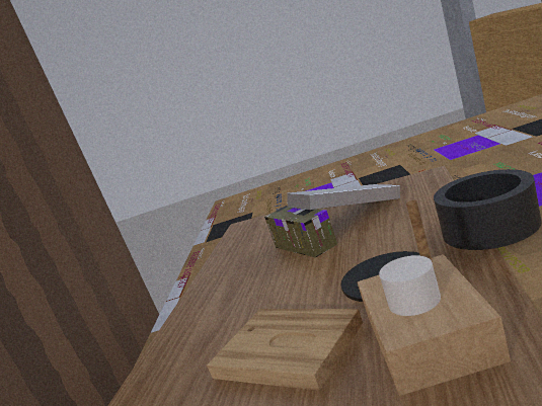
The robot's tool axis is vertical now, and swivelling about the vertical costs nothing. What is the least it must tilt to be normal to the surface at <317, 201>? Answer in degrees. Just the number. 90
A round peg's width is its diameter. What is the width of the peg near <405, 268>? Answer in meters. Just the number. 0.04
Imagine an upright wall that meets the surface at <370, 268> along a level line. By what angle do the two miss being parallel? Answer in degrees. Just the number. 90
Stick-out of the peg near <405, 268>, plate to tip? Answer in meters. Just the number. 0.03
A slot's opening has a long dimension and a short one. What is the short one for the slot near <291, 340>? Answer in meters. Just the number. 0.02
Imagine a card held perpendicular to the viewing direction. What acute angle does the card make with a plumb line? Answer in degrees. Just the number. 15
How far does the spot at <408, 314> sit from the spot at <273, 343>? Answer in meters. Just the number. 0.13
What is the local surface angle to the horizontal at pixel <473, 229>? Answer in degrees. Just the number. 90
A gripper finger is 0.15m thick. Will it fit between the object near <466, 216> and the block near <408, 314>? No.
